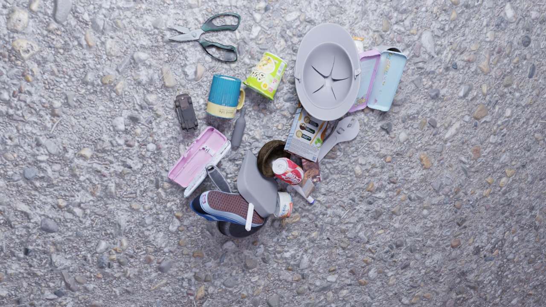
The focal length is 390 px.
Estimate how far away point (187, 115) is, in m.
1.073
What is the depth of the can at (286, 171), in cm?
118.5
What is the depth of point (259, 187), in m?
1.123
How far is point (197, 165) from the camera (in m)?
1.077
